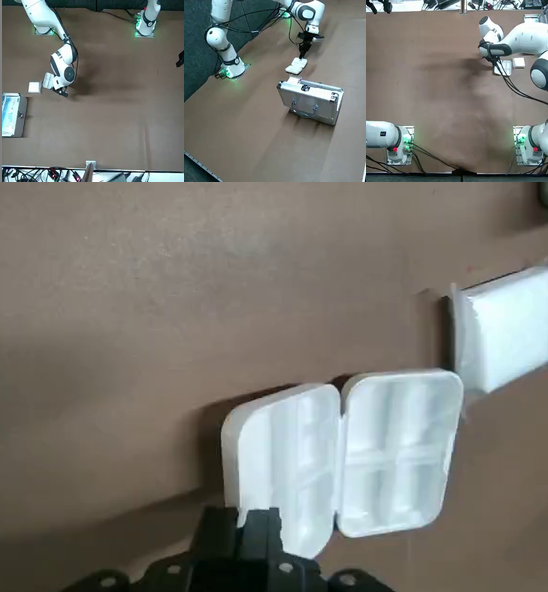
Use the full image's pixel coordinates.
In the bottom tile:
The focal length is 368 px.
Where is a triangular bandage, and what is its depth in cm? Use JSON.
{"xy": [506, 329], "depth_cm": 25.0}
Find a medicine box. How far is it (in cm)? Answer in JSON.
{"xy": [346, 455], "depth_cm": 22.5}
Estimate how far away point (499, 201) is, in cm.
25.0
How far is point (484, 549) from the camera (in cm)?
35.7
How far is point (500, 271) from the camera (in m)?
0.268
